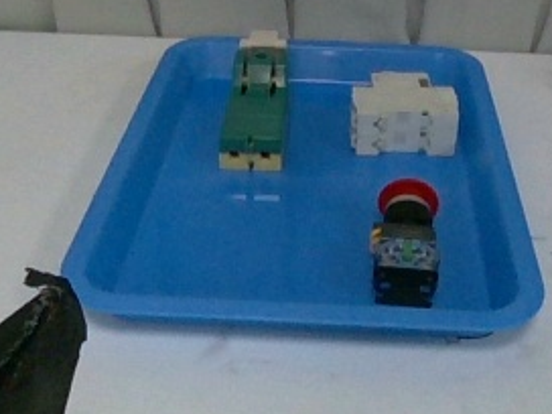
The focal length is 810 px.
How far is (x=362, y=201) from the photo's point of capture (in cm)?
54.8

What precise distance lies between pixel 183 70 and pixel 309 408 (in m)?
0.332

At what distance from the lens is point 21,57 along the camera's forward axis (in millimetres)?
720

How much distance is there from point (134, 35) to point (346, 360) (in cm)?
41.7

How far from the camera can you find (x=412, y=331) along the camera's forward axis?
424 mm

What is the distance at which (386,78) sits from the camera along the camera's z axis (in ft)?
2.002

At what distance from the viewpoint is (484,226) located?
513mm

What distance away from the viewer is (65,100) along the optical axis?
25.92 inches

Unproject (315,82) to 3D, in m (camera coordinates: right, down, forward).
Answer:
(0.034, -0.106, 0.679)

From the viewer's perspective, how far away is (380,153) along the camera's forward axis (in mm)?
591

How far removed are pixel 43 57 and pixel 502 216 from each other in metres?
0.433

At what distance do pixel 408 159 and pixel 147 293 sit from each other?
21.8 centimetres

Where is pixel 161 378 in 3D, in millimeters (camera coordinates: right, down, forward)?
(-58, 87, 431)

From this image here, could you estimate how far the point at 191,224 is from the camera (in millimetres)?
531

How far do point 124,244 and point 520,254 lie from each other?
9.22 inches

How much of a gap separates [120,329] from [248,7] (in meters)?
0.353

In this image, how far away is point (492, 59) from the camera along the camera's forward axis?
719 mm

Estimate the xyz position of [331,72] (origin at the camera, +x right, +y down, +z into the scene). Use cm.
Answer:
(4.7, -11.4, 67.6)
